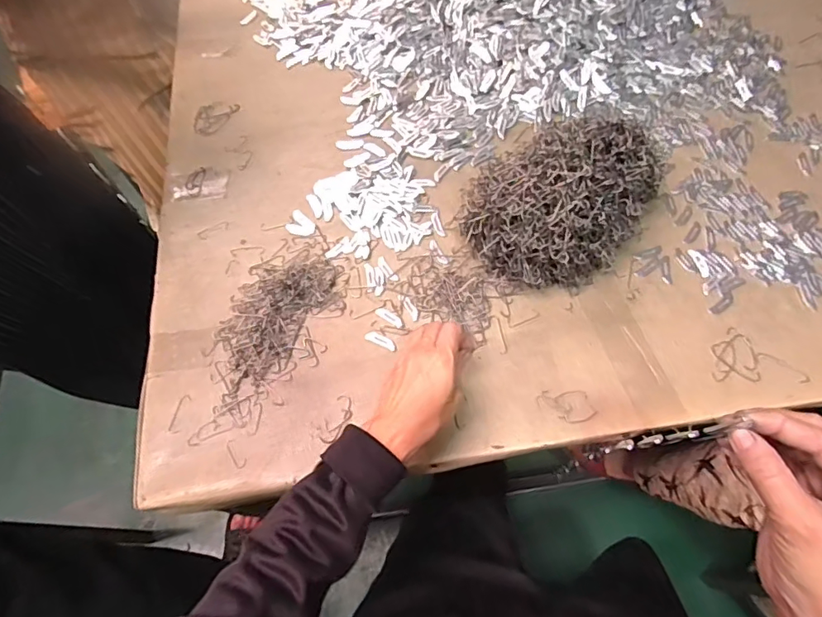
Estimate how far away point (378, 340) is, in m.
0.545
